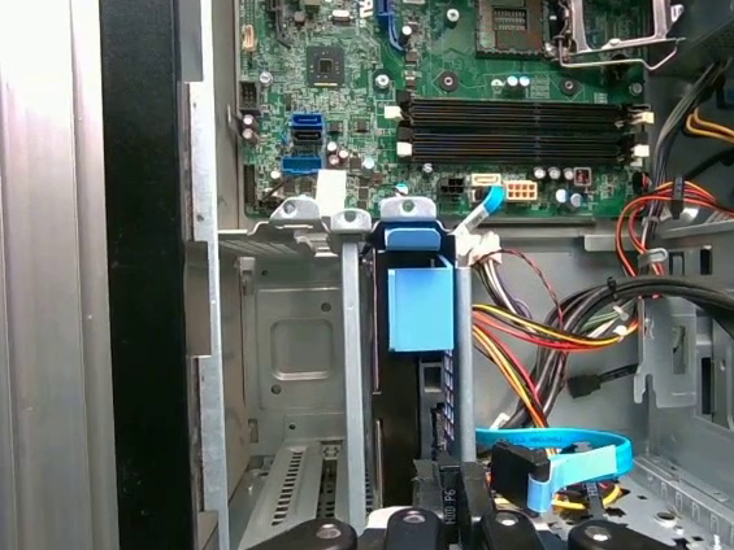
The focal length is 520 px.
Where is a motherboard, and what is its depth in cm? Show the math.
Position in the image: (405, 82)
Edges: (239, 94), (642, 94)
Apparent span = 642 - 239 = 403 px
Real span ≈ 24.0 cm
Distance from the camera = focal length · real span / apparent span = 520 · 24.0 / 403 = 31.0 cm
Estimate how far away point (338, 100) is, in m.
0.293
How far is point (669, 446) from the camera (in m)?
0.305
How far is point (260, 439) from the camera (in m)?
0.302
